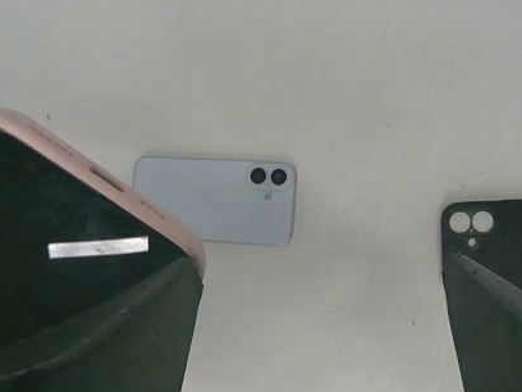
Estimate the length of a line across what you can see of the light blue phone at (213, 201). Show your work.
True size: about 7.1 cm
Edges: (212, 242), (215, 158)
Apparent size = sqrt((215 - 212)^2 + (242 - 158)^2) = 84 px
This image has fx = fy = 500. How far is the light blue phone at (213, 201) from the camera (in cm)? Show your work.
Distance from the camera = focal length * true size / apparent size = 500 * 7.1 / 84 = 42.3 cm
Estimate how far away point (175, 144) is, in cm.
44.1
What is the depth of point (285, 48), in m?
0.432
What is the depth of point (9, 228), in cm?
14.3
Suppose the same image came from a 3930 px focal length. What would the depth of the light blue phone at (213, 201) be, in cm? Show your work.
Distance from the camera = focal length * true size / apparent size = 3930 * 7.1 / 84 = 332.2 cm
